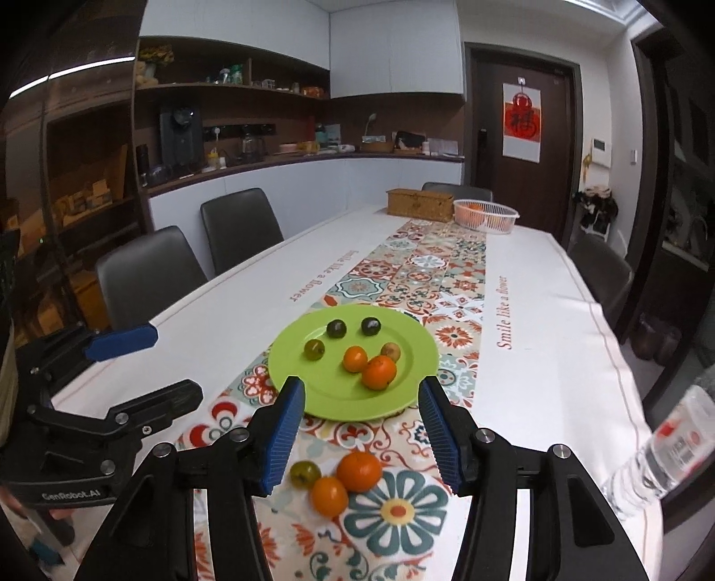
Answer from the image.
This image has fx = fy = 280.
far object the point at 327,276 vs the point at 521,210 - The point at 521,210.
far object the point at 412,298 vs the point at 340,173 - The point at 340,173.
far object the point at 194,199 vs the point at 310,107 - The point at 310,107.
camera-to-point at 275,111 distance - 1.62 m.
